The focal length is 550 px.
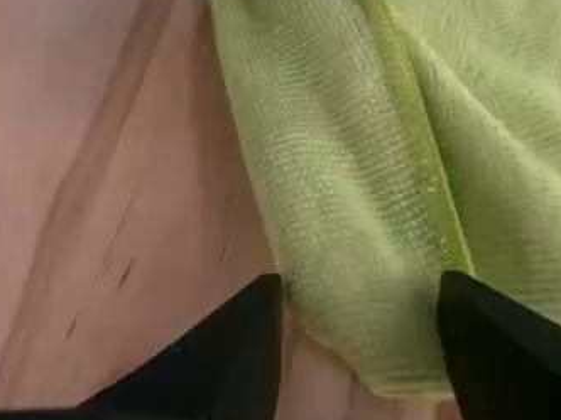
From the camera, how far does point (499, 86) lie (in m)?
0.137

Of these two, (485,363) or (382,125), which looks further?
(382,125)

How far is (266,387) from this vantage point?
0.087m

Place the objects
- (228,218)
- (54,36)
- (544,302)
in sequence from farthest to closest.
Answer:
(54,36)
(228,218)
(544,302)

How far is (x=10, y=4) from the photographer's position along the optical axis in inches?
6.96

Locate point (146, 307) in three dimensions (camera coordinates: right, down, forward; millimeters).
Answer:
(-31, 22, 128)

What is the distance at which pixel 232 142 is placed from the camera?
14.5cm

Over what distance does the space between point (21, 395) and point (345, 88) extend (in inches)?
3.99

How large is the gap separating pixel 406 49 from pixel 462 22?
0.022 metres

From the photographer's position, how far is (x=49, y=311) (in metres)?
0.131

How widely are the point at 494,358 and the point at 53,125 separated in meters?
0.128

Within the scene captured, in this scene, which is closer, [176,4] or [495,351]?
[495,351]

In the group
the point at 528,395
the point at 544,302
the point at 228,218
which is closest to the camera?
the point at 528,395

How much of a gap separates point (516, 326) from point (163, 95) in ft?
0.369

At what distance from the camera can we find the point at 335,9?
141 millimetres

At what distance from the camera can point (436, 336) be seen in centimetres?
10.9

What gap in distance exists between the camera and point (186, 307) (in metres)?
0.127

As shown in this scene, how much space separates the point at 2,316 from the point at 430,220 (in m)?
0.101

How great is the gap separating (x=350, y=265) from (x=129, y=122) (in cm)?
7.5

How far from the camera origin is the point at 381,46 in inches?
5.36

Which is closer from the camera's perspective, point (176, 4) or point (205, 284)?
point (205, 284)

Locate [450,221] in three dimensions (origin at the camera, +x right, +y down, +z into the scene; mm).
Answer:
(37, 3, 118)

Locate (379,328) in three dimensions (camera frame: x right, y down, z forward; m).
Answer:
(0.020, 0.024, 0.112)
